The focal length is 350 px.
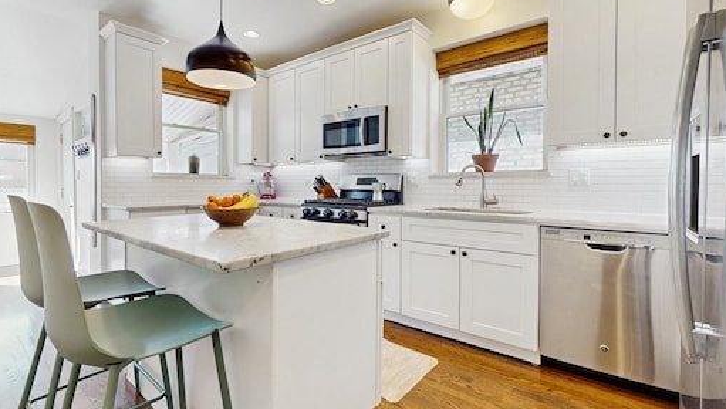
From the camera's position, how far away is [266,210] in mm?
3824

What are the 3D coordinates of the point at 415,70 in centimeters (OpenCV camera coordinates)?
(44, -116, 303)

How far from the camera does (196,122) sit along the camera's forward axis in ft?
13.1

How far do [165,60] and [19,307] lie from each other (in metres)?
2.73

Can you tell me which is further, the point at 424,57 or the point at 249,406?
the point at 424,57

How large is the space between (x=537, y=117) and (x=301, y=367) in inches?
102

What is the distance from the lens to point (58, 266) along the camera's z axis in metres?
0.88

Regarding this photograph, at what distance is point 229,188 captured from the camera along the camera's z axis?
13.6 feet

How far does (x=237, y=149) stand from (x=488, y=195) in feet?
9.38

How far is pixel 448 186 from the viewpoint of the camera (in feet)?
10.4

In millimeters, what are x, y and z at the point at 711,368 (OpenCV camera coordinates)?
(715, 337, 808)

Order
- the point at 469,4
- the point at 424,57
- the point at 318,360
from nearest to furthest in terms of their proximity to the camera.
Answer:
the point at 318,360 < the point at 469,4 < the point at 424,57

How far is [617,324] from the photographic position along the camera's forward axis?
2017mm

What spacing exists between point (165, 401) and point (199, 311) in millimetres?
705

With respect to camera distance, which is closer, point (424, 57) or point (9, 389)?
point (9, 389)

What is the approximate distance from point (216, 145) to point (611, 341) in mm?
4051

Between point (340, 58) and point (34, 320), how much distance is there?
356 centimetres

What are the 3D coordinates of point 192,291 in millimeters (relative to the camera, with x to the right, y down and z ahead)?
(-696, 351, 1391)

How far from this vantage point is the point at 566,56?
234 cm

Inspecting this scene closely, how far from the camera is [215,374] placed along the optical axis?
1313 millimetres

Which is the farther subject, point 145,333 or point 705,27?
point 145,333

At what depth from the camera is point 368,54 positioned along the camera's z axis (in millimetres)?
3239

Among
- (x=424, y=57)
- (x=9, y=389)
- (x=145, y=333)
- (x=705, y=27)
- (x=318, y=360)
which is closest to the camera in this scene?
(x=705, y=27)
